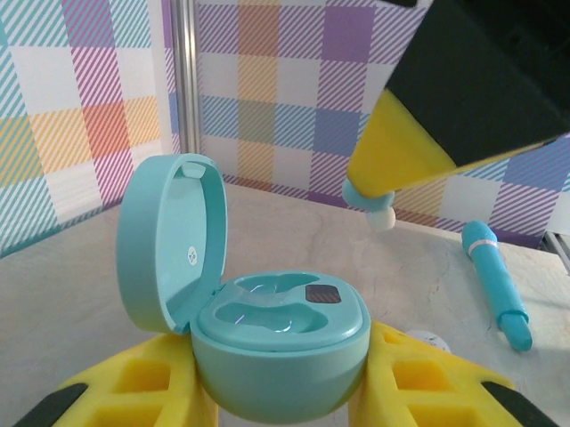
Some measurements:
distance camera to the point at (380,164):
124 millimetres
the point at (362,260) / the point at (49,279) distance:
408 millimetres
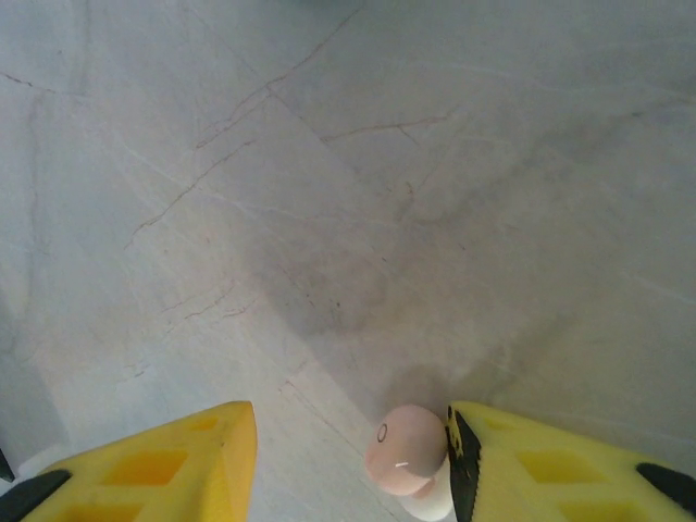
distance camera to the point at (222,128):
104 millimetres
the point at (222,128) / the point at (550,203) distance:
76 millimetres
